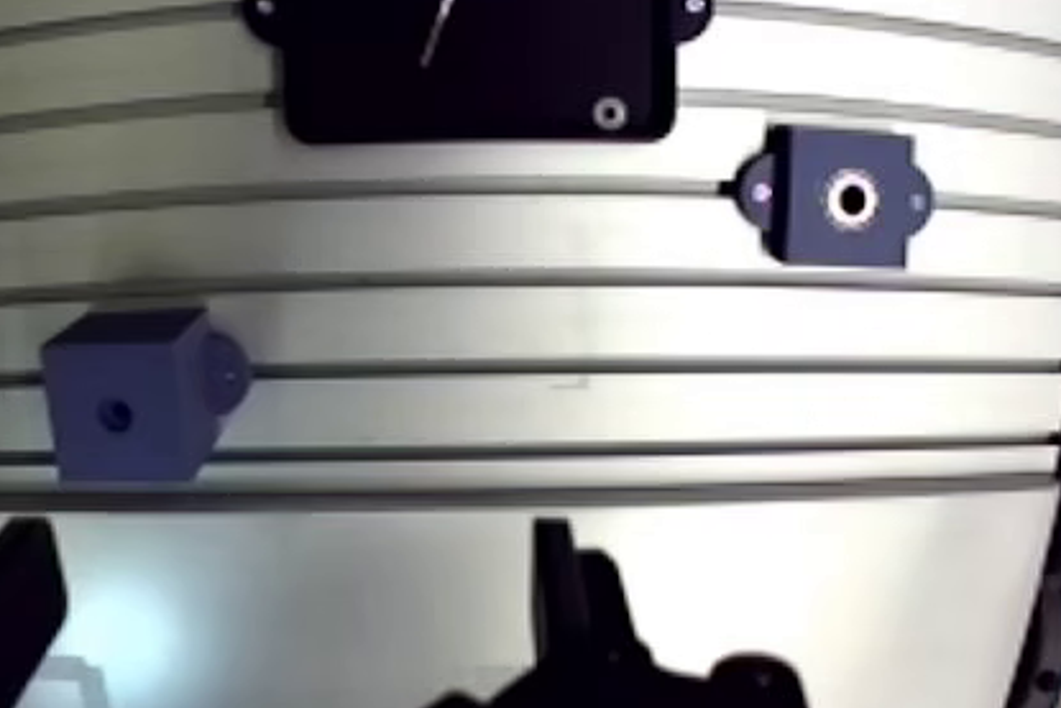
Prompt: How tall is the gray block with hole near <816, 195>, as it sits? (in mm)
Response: 25 millimeters

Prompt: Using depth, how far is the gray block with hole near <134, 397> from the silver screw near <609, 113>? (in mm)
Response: 283 millimeters

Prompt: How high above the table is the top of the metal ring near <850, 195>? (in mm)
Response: 24 millimeters

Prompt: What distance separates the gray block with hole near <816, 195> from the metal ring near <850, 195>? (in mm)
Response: 23 millimeters

